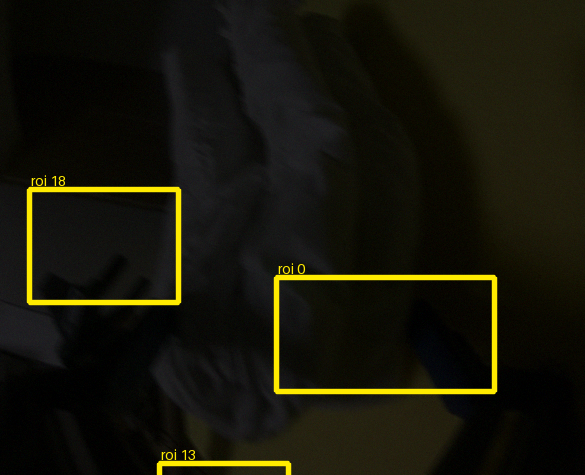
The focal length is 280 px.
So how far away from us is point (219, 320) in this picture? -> Depth: 0.116 meters.
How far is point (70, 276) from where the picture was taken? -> I'd say 0.793 meters.
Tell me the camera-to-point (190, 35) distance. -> I'd say 1.358 meters.
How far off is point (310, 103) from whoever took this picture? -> 0.124 meters.
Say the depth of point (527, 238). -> Its depth is about 0.101 meters.
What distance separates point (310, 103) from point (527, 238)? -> I get 0.131 meters.
